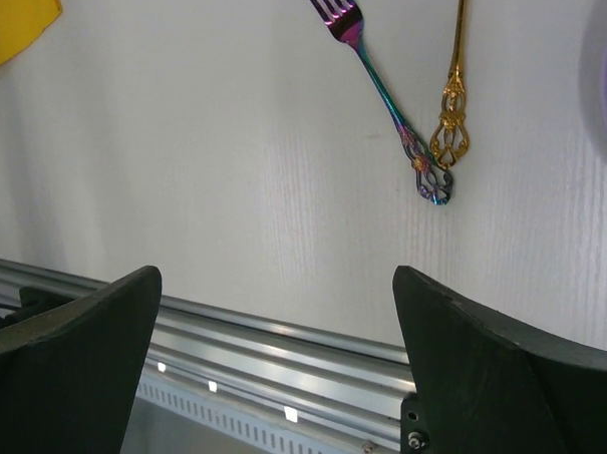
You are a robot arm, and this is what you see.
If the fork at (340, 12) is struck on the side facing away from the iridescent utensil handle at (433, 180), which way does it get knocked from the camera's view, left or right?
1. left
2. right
2.
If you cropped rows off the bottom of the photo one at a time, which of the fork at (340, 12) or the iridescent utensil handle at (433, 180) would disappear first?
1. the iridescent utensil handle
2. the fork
1.
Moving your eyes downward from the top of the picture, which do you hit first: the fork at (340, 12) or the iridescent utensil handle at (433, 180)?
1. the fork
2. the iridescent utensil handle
1.
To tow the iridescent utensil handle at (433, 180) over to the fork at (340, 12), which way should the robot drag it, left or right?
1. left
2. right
1.
